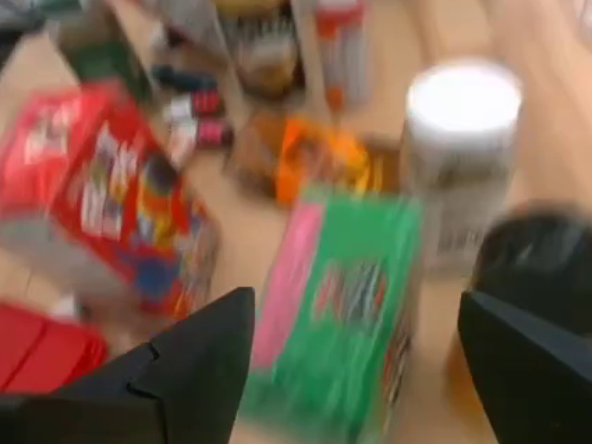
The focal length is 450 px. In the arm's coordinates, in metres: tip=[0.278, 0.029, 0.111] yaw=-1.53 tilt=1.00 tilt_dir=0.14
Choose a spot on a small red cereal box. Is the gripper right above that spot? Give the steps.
Small red cereal box: at (81, 198)
Going straight down, the gripper lands at: (387, 426)
Gap right in the image ≈ -0.107 m
Gap up in the image ≈ 0.061 m
Image right, in the arm's axes = (cos(yaw), sin(yaw)) = (cos(-1.53), sin(-1.53)) = (0.041, -0.999)
Image up, in the arm's axes = (-sin(yaw), cos(yaw)) = (0.999, 0.041)
Move = gap right * image right + gap up * image up = -0.107 * (0.041, -0.999) + 0.061 * (0.999, 0.041) = (0.057, 0.109) m
New position = tip + move = (0.278, 0.029) + (0.057, 0.109) = (0.335, 0.138) m
Distance to move = sqrt(0.057^2 + 0.109^2) = 0.123 m
Lined up (within 0.02 m)? 0.123 >= 0.02, so no
